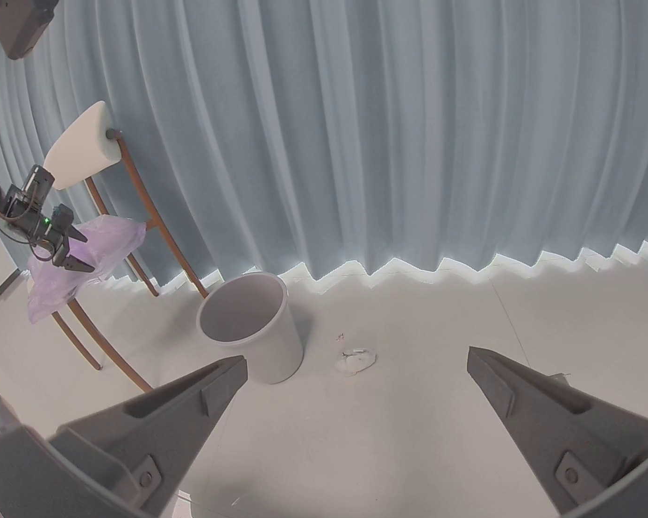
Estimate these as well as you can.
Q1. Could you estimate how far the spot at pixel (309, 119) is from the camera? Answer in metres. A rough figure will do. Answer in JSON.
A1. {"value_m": 0.61}

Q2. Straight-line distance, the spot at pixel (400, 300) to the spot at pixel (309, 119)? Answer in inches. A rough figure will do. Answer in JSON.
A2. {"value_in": 24}

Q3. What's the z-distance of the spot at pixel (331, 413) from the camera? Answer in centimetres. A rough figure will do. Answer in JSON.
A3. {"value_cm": 51}

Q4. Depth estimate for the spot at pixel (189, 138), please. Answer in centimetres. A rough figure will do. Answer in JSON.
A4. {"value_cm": 70}

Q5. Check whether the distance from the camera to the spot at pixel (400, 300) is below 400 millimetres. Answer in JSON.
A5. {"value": false}

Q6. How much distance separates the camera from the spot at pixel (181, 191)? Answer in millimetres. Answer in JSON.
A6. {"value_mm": 762}

